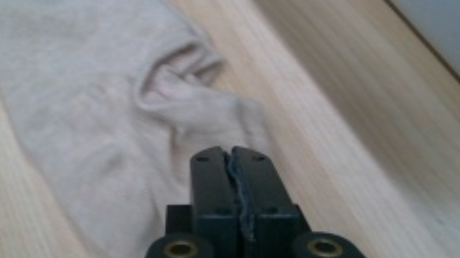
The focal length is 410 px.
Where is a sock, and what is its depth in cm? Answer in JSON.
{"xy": [103, 103], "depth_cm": 17.7}
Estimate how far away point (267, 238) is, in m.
0.069
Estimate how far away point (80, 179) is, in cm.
16.9
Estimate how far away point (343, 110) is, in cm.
16.3
